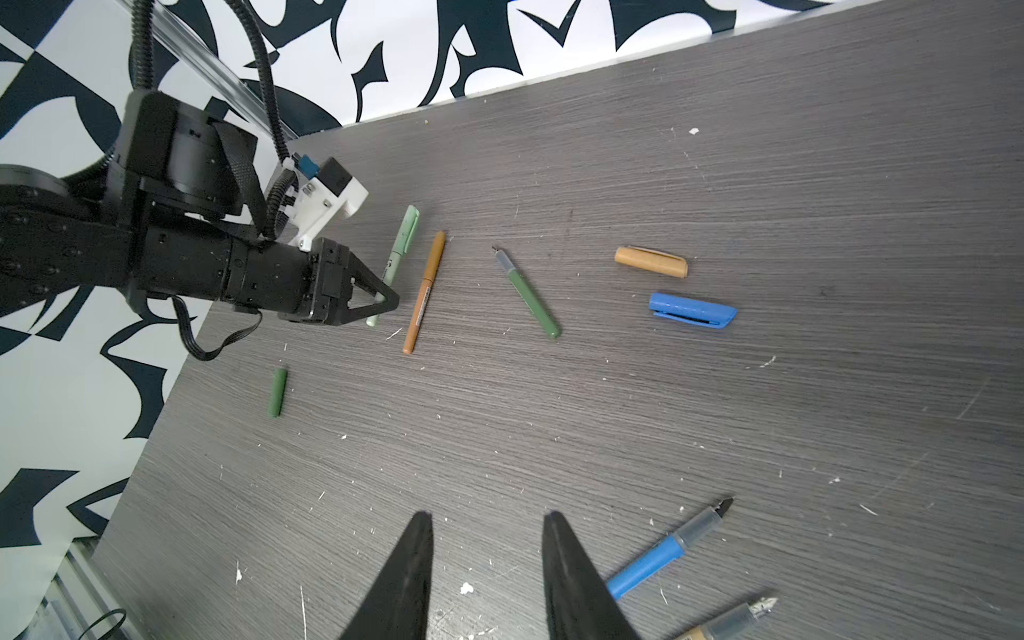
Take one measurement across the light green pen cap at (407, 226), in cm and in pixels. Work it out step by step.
Actual span ≈ 6.1 cm
Edge pixels: (398, 252), (415, 207)
Apparent span = √((415 − 398)² + (252 − 207)²) = 48 px
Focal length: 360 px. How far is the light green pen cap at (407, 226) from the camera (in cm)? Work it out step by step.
Depth = focal length × actual span / apparent span = 360 × 6.1 / 48 = 45.8 cm
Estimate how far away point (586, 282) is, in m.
0.33
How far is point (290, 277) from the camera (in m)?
0.30
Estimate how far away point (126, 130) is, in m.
0.22
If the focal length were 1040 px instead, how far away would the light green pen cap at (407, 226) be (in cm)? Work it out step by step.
Depth = focal length × actual span / apparent span = 1040 × 6.1 / 48 = 132.2 cm
